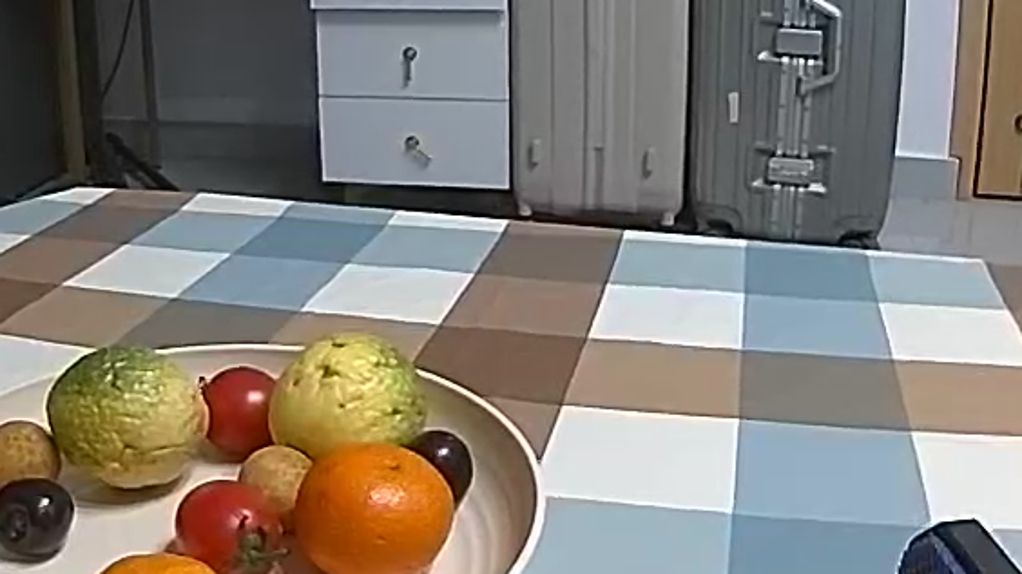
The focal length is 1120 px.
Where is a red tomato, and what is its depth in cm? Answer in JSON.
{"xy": [227, 520], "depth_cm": 29.1}
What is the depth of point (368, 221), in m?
0.627
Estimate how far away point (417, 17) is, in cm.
187.7
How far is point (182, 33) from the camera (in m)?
2.484
